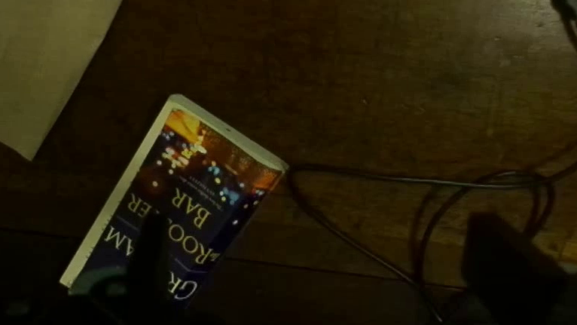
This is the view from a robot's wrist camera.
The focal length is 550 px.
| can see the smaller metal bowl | no |
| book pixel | column 184, row 196 |
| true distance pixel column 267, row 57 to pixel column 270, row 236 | 14.9 cm |
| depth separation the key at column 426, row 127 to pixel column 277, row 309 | not found |
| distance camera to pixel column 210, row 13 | 41.2 cm |
